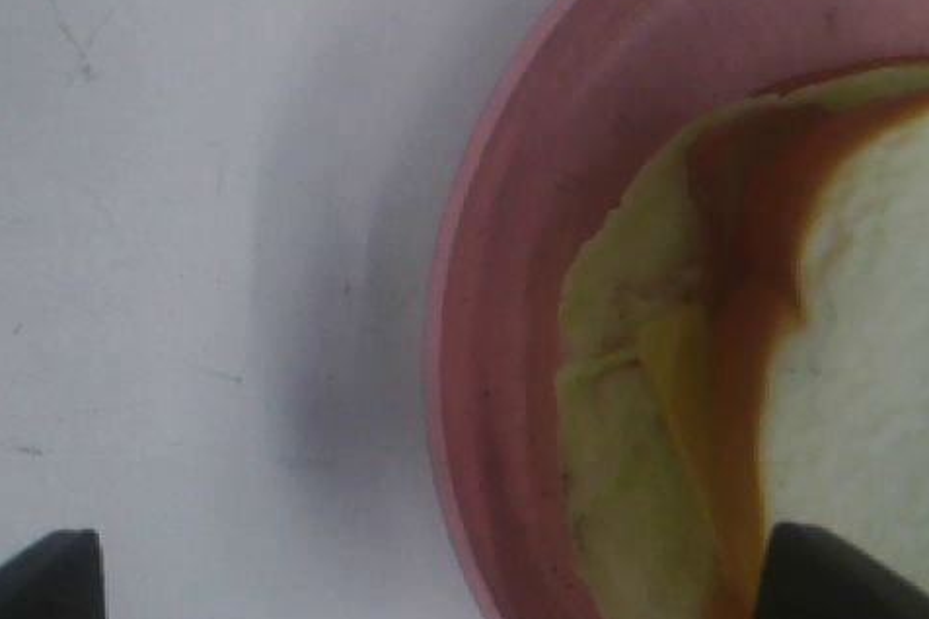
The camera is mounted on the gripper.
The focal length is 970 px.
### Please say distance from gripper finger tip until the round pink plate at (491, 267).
96 mm

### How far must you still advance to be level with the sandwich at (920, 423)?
58 mm

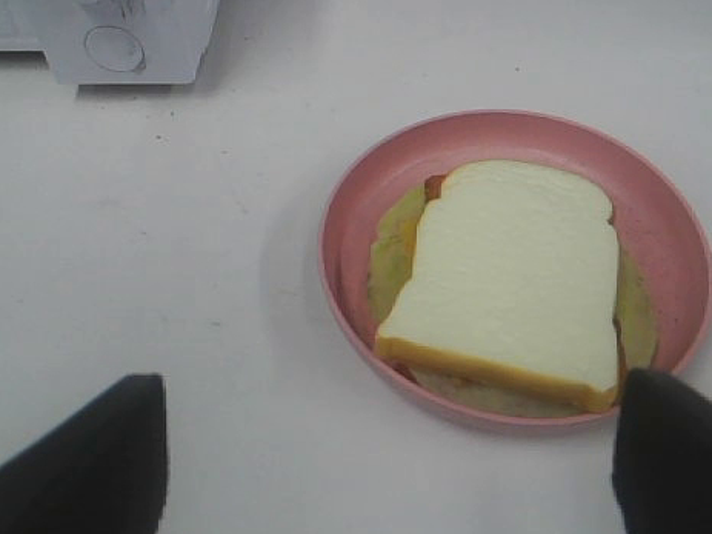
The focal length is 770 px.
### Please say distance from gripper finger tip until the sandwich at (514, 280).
261 mm

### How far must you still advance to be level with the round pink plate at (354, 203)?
327 mm

